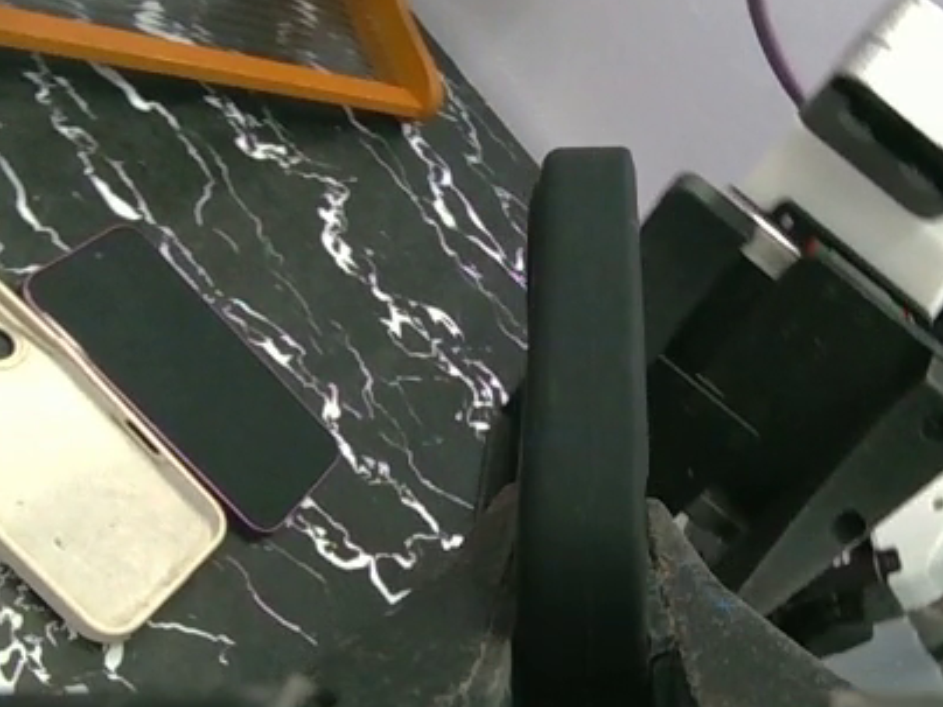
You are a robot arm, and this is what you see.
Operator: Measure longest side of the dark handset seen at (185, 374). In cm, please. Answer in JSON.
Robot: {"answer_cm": 14.7}
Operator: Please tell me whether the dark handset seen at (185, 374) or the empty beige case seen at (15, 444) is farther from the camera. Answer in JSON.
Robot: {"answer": "dark handset"}
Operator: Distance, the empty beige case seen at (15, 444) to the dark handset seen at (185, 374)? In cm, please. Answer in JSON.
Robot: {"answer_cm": 8.2}
